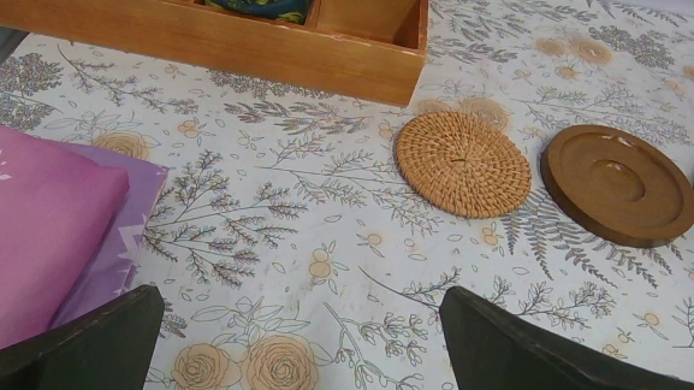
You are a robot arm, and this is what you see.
[request] Is the woven coaster at pixel (460, 163) inside 30 centimetres of the manipulator's finger tips? Return a boolean.
[reply] True
[request] How much left-right adjustment before the fingers are lined up with the wooden coaster at pixel (610, 178)? Give it in cm. No need to be exact. Say it as you would aloud.
[reply] Right by twenty-three centimetres
[request] For this image, determine the depth of the wooden coaster at pixel (610, 178). Give it in cm. No need to be exact. Say it as you would aloud.
[reply] Thirty-four centimetres
